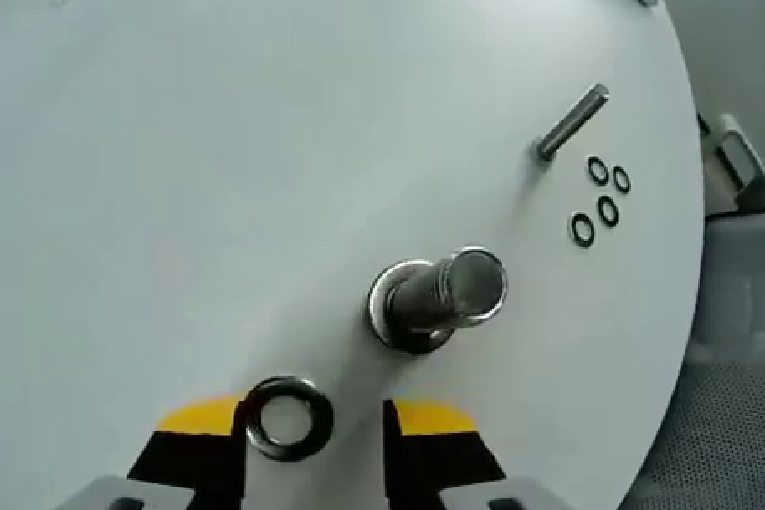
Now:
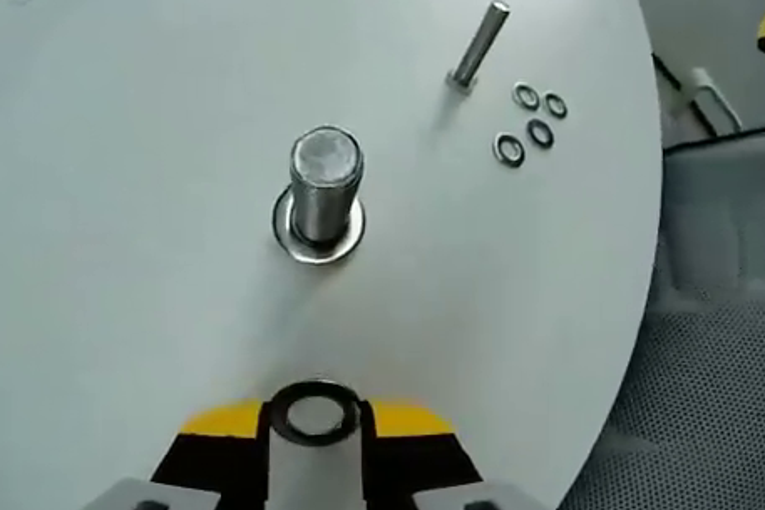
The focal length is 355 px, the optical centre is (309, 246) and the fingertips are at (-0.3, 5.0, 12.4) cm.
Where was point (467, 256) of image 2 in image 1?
[540, 339]
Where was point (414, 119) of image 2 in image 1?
[489, 188]
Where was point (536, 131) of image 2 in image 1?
[605, 208]
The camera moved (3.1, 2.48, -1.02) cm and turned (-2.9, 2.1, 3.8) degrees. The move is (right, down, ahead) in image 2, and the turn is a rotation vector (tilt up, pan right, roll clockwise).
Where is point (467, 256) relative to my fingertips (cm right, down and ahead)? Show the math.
In image 1: (540, 339)
Lens distortion: too large to triangulate
Estimated depth: about 14.9 cm
Right of the camera: about 7.2 cm
Down from the camera: about 0.5 cm
Offset = (right, down, depth) - fingertips = (7.2, 0.5, 14.9) - (-0.3, 5.0, 12.4) = (7.5, -4.5, 2.5) cm
Would the fingertips close on that exact spot? no
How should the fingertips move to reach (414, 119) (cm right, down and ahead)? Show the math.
In image 1: (489, 188)
Lens distortion: too large to triangulate
Estimated depth: about 16.4 cm
Right of the camera: about 5.2 cm
Down from the camera: about -6.3 cm
Offset = (right, down, depth) - fingertips = (5.2, -6.3, 16.4) - (-0.3, 5.0, 12.4) = (5.5, -11.3, 4.0) cm
Would the fingertips close on that exact spot? no
